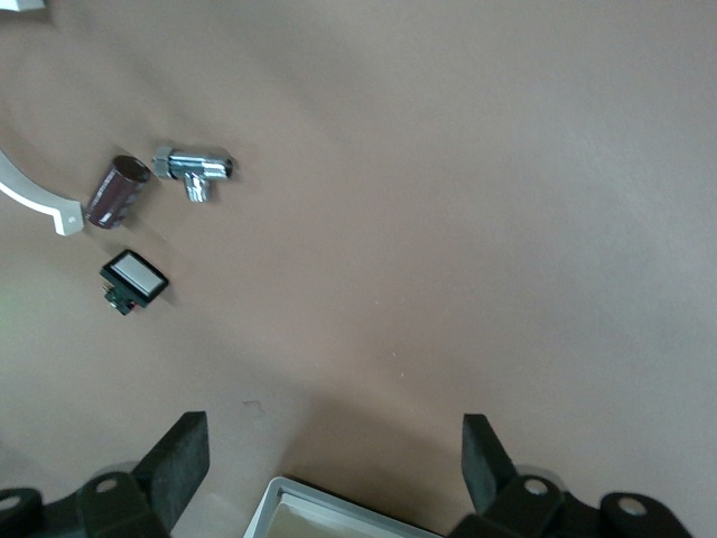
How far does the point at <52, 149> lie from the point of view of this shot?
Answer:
36.8 centimetres
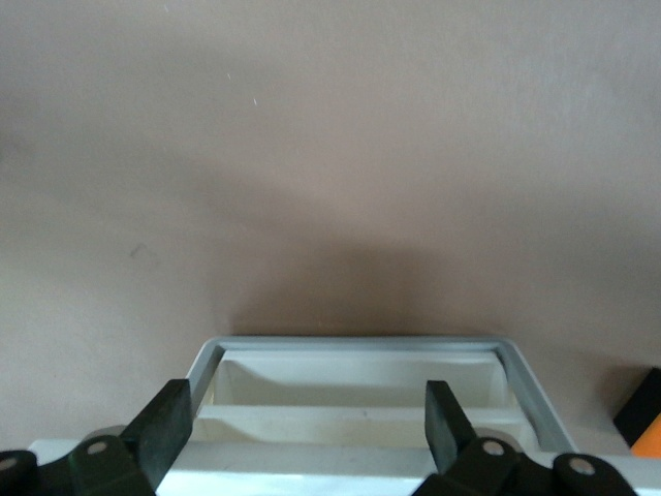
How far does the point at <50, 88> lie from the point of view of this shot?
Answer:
30.7 centimetres
